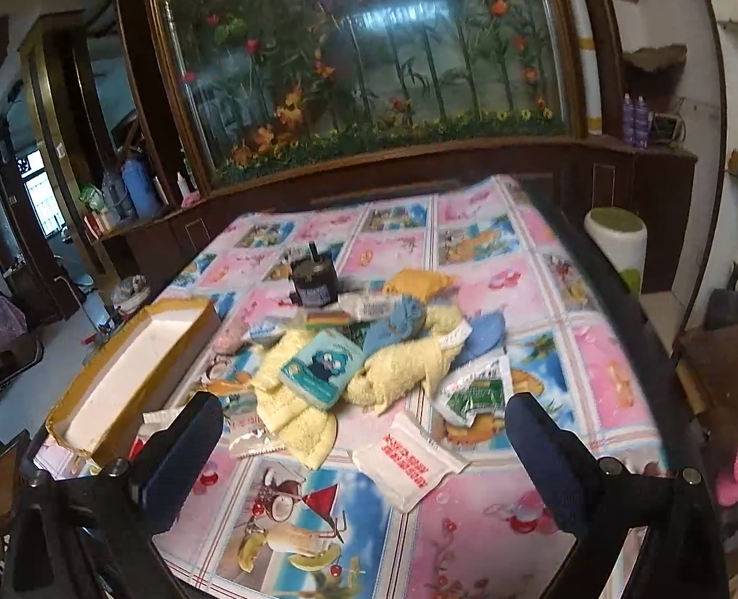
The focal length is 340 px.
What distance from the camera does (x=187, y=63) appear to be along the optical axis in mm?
1213

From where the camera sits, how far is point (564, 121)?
3.786ft

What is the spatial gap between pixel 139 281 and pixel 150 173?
27.31 inches

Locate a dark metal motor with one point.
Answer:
[316,281]

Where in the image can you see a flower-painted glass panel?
(368, 62)

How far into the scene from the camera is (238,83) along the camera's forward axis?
1.28 m

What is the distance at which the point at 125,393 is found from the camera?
38.9 cm

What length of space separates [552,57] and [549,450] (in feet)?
5.33

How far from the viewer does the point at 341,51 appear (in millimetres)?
1159

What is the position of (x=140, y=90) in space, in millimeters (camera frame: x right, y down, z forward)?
(-1217, -1116, 1240)

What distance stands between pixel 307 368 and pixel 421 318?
0.11 metres

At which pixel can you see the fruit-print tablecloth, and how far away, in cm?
[478,556], 17.7 cm

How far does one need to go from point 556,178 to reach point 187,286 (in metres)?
1.46

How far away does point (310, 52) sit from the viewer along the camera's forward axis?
1.16 meters

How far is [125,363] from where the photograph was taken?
1.478 ft

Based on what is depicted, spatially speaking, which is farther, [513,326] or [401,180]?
[401,180]

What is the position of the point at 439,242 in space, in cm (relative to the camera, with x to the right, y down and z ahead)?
(11.9, -9.5, 55.8)

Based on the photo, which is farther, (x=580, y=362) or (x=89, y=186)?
(x=89, y=186)

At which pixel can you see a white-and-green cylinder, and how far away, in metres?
(618, 243), 0.944 metres

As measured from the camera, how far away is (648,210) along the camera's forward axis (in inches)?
42.88

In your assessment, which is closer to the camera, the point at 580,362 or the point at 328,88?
the point at 580,362

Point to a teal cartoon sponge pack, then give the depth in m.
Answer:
[321, 369], 0.304 m
